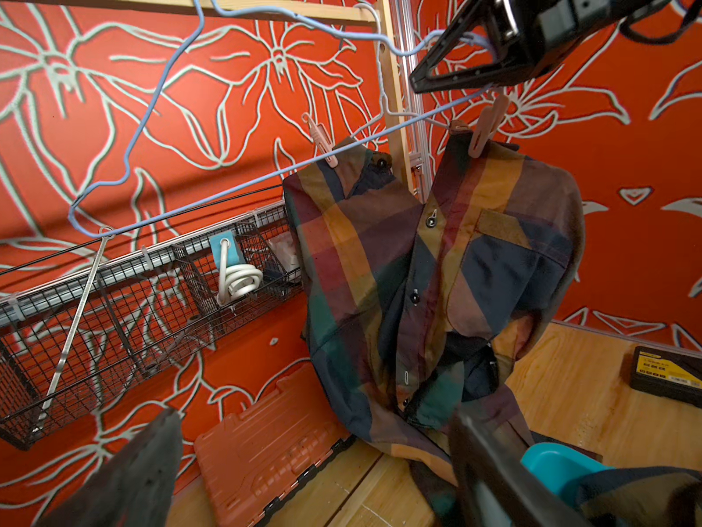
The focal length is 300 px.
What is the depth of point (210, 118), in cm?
52.4
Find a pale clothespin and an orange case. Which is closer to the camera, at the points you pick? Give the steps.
Pale clothespin: pixel (491, 117), depth ≈ 28.5 cm
Orange case: pixel (268, 447), depth ≈ 49.4 cm
Comparison: 28.5 < 49.4
Closer: pale clothespin
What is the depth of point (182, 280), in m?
0.523
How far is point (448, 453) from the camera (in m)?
0.087
